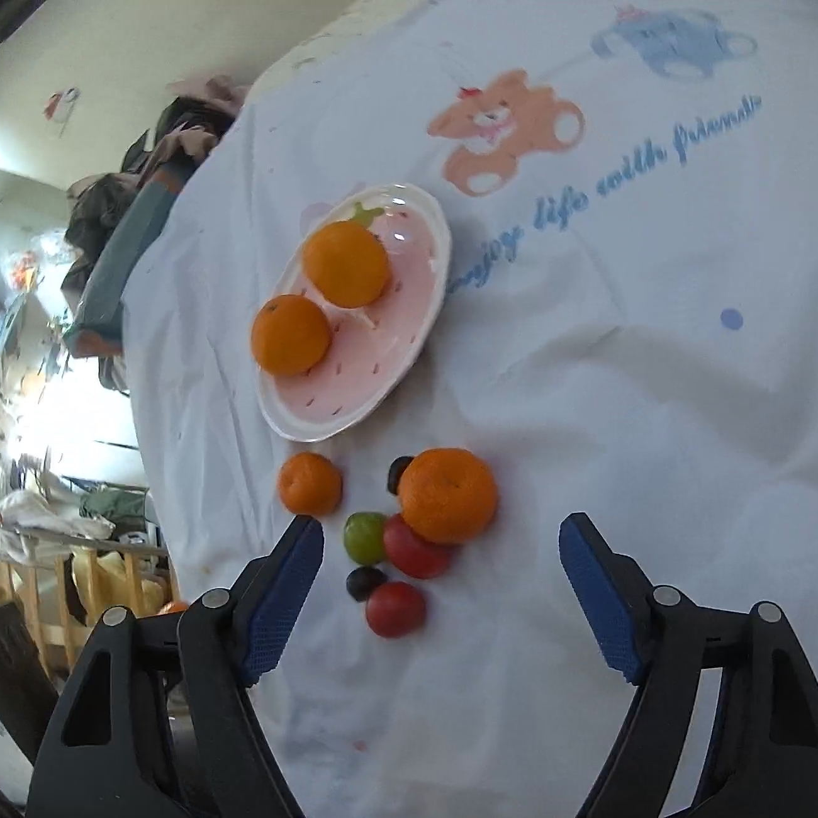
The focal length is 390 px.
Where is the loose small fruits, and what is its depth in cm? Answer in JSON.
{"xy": [394, 561], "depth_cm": 18.9}
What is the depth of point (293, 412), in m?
0.271
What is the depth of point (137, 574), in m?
1.180
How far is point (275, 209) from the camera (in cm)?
36.7
